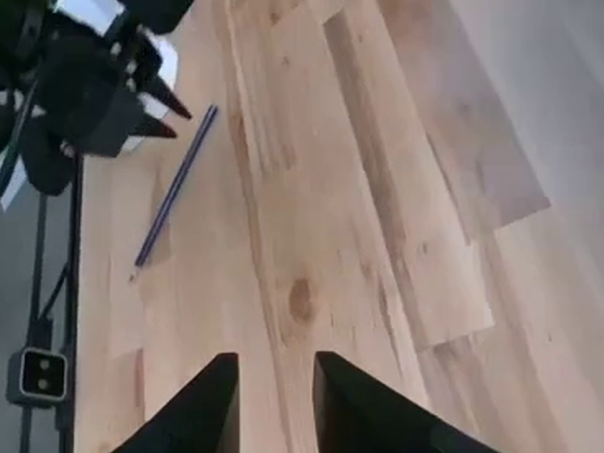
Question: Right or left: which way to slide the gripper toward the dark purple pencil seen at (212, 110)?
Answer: left

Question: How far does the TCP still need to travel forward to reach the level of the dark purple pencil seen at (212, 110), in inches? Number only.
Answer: 16.4

